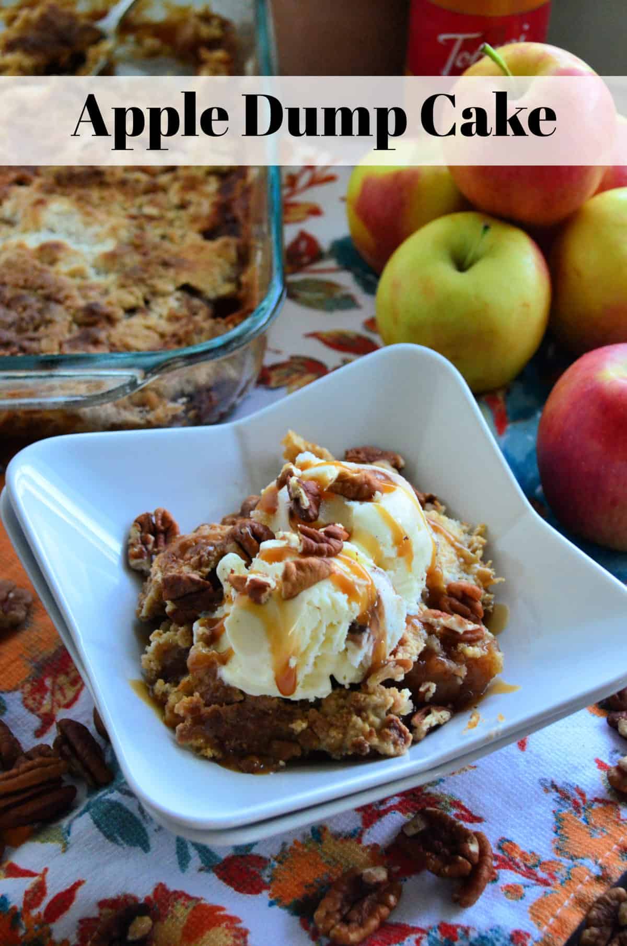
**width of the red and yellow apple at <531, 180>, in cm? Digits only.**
7.9

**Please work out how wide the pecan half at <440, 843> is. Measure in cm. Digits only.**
1.9

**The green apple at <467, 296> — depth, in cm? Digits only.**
61.6

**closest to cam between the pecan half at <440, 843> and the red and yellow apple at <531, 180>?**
pecan half

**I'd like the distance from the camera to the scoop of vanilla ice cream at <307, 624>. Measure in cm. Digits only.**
43.8

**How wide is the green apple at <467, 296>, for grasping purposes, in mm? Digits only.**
75

